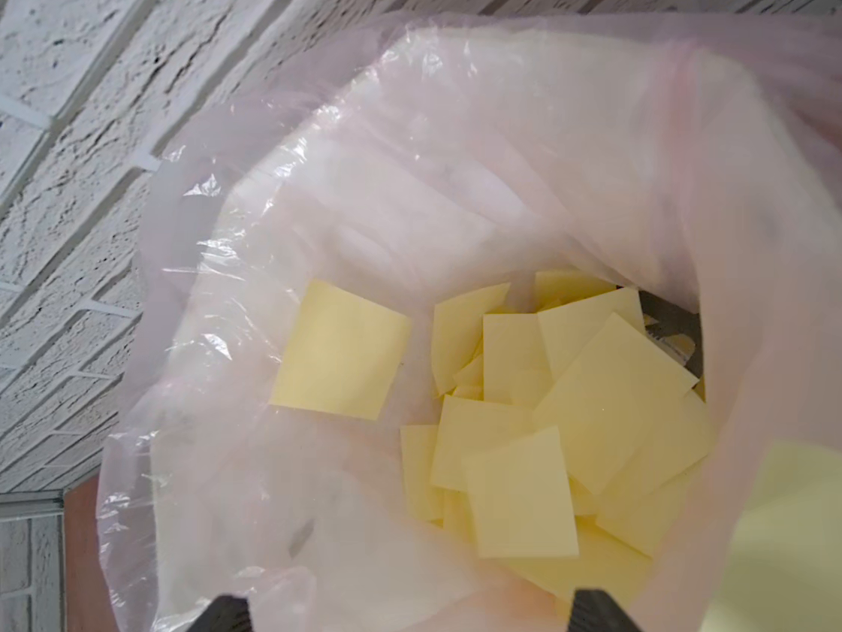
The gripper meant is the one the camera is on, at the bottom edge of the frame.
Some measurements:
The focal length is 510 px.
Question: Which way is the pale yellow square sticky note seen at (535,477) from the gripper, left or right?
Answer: The pale yellow square sticky note seen at (535,477) lies to the gripper's right.

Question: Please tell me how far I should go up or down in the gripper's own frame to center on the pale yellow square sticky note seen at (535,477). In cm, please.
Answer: The up/down offset of the pale yellow square sticky note seen at (535,477) from the tool axis, in the gripper's own frame, is 9.0 cm down.

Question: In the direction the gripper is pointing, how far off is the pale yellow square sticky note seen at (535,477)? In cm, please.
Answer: Projected onto the approach axis, the distance from the fingertips to the pale yellow square sticky note seen at (535,477) comes to 14.3 cm.

